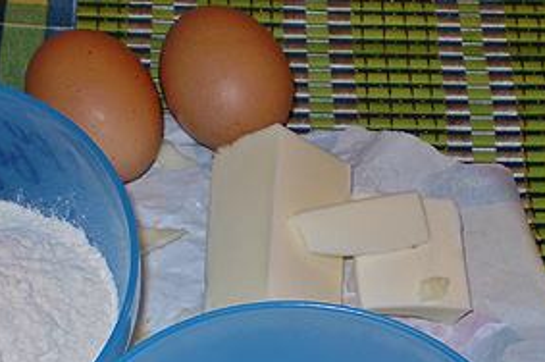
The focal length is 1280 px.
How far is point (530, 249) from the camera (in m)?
0.450
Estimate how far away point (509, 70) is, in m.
0.488
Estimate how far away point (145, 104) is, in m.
0.445
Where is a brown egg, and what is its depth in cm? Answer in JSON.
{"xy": [101, 95], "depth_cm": 43.9}
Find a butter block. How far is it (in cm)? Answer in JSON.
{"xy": [268, 220], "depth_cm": 43.0}
